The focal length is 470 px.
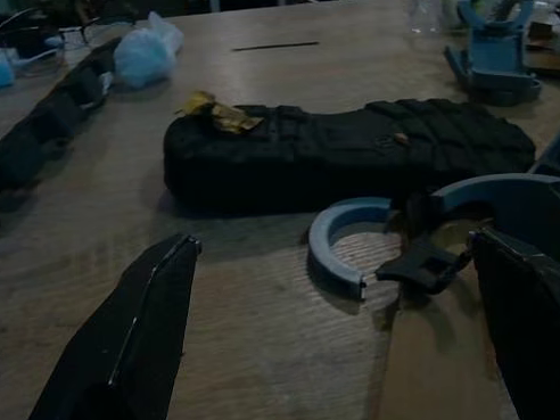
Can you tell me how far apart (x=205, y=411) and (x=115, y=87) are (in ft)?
1.130

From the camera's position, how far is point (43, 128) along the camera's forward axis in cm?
32.8

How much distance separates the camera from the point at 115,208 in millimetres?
277

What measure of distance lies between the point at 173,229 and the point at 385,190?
11.7 centimetres

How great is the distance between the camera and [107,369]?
67 mm

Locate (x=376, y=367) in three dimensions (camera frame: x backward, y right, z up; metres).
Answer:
(-0.181, 0.037, -0.060)

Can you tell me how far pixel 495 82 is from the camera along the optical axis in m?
0.365

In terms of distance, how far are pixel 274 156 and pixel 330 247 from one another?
5.6 cm

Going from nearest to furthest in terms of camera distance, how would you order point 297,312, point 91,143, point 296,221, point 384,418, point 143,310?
point 143,310 → point 384,418 → point 297,312 → point 296,221 → point 91,143

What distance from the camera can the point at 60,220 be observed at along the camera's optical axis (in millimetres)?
269

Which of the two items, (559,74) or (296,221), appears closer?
(296,221)

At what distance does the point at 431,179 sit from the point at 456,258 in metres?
0.061

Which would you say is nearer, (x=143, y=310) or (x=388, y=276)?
(x=143, y=310)

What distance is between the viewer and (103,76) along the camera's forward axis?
40.9 cm

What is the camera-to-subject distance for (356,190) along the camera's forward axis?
25.1 cm

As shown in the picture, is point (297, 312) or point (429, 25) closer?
point (297, 312)

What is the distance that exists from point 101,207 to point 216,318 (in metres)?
0.117

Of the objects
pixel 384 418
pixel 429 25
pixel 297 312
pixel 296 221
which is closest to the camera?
pixel 384 418

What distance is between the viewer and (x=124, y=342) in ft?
0.234

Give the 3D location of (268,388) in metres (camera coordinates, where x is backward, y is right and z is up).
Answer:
(-0.177, -0.004, -0.066)

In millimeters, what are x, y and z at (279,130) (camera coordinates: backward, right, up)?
(-270, 0, 46)

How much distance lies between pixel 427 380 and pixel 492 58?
12.66 inches

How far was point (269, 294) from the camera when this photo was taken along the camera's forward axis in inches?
8.44
